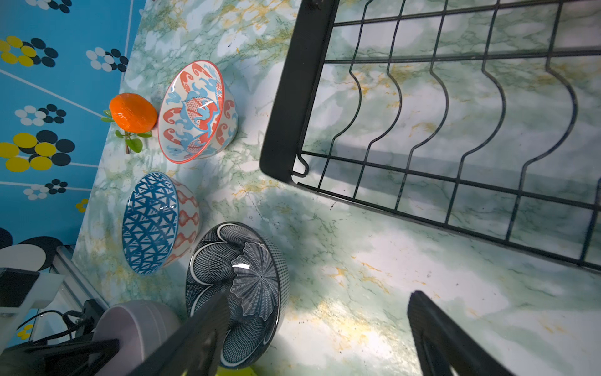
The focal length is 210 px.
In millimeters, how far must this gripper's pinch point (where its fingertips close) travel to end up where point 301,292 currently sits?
136

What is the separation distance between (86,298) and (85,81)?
430 millimetres

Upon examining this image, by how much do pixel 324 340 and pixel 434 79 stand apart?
0.252 meters

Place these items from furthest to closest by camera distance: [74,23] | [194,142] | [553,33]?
[74,23] > [194,142] > [553,33]

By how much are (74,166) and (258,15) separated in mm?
549

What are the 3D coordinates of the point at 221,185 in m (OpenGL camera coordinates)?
(-0.125, -0.001, -0.289)

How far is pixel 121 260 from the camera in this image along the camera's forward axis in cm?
38.5

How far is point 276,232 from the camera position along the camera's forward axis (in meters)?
0.241

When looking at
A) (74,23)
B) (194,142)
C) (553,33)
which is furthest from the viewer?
(74,23)

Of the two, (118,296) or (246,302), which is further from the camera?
(118,296)

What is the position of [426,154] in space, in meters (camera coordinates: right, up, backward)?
(0.101, 0.025, -0.187)

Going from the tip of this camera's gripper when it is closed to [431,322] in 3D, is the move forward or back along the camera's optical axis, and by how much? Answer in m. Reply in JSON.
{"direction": "back", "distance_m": 0.022}

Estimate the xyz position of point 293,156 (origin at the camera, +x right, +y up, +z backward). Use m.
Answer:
(-0.018, 0.026, -0.207)

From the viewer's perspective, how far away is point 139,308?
0.249 meters

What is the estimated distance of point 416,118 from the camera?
0.194 meters

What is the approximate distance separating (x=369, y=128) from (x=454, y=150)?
0.075 m

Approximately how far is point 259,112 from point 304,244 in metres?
0.171

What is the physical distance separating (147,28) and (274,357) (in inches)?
24.59

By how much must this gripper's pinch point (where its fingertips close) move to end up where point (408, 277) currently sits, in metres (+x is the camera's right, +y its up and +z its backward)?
(0.082, -0.024, -0.087)

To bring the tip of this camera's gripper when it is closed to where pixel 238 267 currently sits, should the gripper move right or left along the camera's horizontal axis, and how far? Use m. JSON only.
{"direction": "left", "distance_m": 0.084}

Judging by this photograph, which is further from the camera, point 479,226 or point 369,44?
point 369,44

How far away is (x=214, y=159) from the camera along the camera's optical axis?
0.995 ft

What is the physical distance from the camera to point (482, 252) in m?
0.163

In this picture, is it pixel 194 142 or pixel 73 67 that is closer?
pixel 194 142

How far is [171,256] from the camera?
23.9cm

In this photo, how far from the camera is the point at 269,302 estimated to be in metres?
0.215

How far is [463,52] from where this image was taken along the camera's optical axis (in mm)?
186
